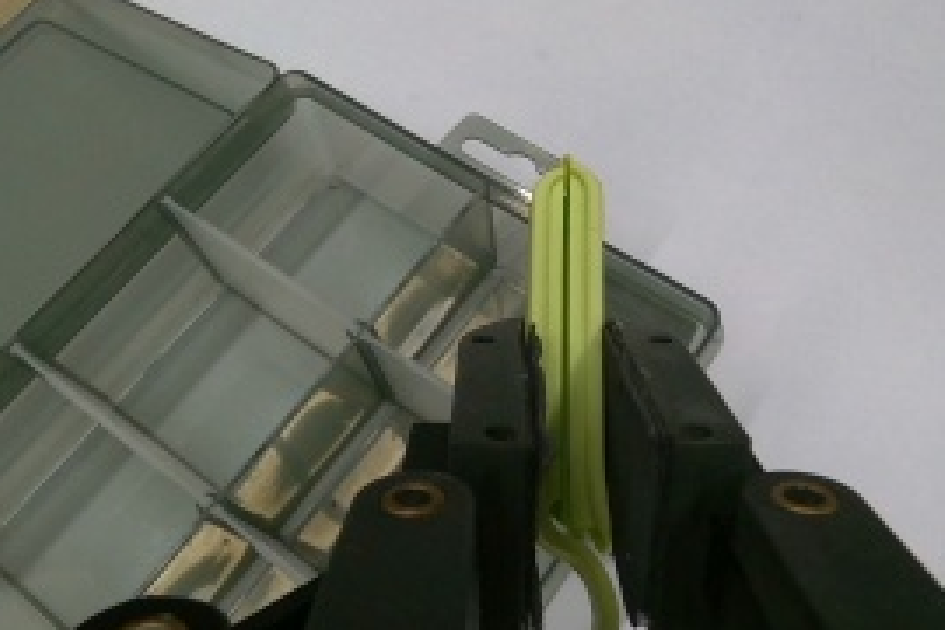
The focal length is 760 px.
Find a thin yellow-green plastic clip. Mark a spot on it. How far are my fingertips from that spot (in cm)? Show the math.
Where the fingertips would meet: pixel (579, 435), depth ≈ 11.4 cm
Thin yellow-green plastic clip: pixel (572, 337), depth ≈ 9.4 cm
Forward = object depth − fingertip depth = 9.4 − 11.4 = -2.0 cm
Right of the fingertips ≈ -0.2 cm
Down from the fingertips ≈ -1.3 cm
Straight-line distance = √(forward² + right² + down²) = √((-2.0)² + (-0.2)² + (-1.3)²) = 2.4 cm
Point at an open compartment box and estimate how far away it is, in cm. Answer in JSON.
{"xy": [173, 365], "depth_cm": 21.1}
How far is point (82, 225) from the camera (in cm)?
22.8
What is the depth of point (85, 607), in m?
0.19
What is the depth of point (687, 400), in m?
0.08
